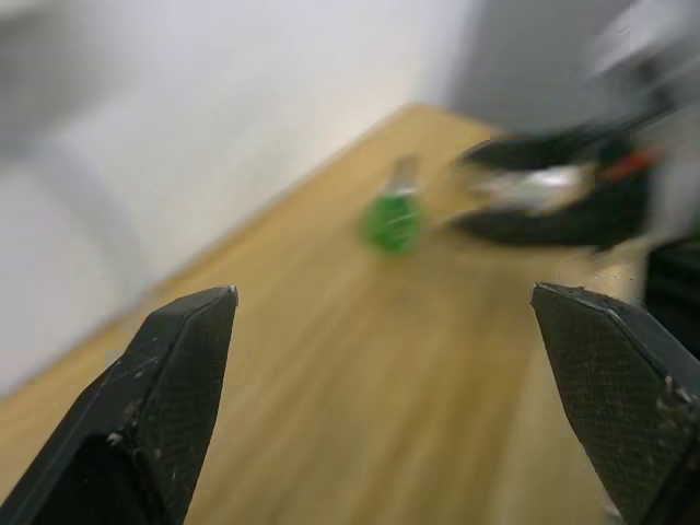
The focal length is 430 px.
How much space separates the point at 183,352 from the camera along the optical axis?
0.233 feet

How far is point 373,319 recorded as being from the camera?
1.035 feet

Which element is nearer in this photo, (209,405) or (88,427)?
(88,427)

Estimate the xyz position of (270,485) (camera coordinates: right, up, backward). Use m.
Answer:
(-0.042, -0.119, -0.228)

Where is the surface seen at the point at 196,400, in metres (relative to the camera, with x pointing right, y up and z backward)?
(-0.027, -0.024, -0.075)

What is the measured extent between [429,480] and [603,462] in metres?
0.19

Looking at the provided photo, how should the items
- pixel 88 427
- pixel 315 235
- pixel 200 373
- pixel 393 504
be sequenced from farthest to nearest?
pixel 315 235 > pixel 393 504 > pixel 200 373 > pixel 88 427

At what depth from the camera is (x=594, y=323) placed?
0.08m

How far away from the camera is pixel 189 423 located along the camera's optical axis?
72 mm

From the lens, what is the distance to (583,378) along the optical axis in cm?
8.2

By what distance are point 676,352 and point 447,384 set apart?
230 mm

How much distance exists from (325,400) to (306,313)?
0.07 meters

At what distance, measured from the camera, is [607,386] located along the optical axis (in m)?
0.07

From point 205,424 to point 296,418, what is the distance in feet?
0.62

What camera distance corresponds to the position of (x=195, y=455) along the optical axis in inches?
2.88

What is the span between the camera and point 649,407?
6.5 cm

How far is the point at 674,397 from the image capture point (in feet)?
0.20

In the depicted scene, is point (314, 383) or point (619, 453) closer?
point (619, 453)

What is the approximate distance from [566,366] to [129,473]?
0.08m

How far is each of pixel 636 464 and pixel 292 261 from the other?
29.4cm

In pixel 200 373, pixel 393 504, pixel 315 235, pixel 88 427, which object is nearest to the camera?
pixel 88 427

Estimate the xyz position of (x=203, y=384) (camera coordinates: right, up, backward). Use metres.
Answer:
(-0.027, -0.022, -0.079)

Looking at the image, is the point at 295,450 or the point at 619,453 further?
the point at 295,450
